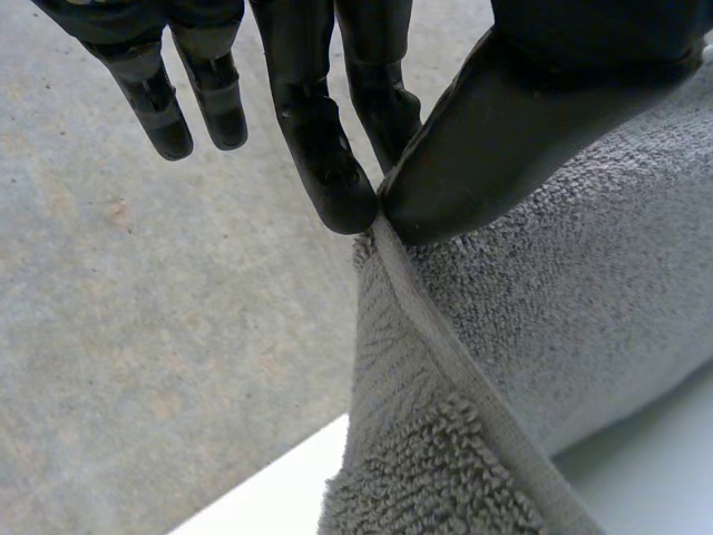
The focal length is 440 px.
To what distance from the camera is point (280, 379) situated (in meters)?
0.64

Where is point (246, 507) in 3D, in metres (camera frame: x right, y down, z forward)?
(-0.134, 0.286, 0.526)

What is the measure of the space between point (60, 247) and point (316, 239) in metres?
0.34

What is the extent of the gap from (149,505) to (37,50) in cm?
60.3

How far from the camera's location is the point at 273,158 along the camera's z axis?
0.66 meters

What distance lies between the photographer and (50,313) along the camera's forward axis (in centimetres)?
53.6

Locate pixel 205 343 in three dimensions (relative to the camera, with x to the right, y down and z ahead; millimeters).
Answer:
(-210, 100, 603)

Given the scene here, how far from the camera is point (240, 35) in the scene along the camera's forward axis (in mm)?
659

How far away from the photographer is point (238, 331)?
62.2cm

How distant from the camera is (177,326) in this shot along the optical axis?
0.59 meters

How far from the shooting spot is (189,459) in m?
0.58

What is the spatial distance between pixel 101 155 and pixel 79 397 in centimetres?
31.2

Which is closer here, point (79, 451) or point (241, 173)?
point (79, 451)

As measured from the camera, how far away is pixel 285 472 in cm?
57.4

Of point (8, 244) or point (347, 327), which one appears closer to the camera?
point (8, 244)

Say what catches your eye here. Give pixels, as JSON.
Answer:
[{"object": "towel", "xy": [557, 312]}]

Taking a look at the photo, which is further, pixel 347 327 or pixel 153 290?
pixel 347 327

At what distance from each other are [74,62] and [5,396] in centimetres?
42.8
